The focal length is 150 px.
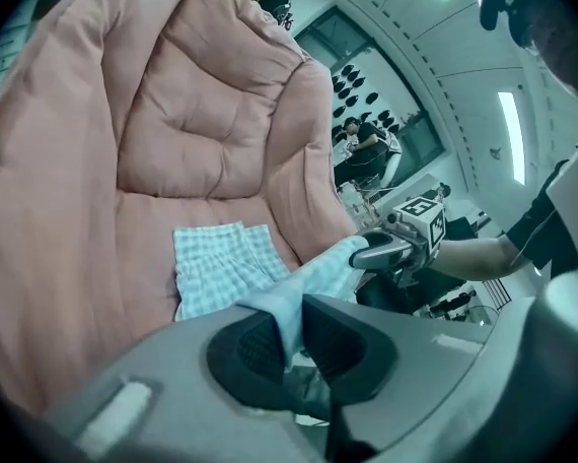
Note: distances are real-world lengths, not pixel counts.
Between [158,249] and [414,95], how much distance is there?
13.356ft

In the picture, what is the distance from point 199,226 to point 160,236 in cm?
8.7

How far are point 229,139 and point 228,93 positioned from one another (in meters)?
0.116

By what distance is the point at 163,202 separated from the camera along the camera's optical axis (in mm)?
252

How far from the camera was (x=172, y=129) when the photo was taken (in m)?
0.224

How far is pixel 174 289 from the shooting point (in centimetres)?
20.8

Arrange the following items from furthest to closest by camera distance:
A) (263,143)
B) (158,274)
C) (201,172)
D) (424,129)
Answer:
(424,129), (263,143), (201,172), (158,274)

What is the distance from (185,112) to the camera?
224 millimetres

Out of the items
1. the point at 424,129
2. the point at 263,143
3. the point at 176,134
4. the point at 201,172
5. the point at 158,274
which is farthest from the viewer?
the point at 424,129

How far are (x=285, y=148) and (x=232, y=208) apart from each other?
22.5 cm

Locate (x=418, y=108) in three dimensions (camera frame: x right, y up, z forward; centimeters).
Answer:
(258.8, 241.6, 189.7)

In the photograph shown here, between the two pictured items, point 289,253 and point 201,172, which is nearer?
point 201,172

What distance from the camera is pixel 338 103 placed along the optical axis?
7.527 feet

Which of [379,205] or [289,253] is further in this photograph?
[379,205]

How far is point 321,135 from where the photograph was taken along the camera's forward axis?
39.2 centimetres

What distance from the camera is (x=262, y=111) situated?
1.123 feet

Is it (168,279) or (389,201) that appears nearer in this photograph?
(168,279)

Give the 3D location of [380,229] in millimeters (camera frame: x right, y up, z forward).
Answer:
(169, 1, 257)

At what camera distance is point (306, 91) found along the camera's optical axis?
35.1 centimetres

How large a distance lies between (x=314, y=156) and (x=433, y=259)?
14.52 inches

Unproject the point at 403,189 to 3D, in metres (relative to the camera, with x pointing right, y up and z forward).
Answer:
(2.436, 0.864, 2.721)

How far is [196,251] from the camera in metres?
0.272

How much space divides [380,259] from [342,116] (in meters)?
3.250
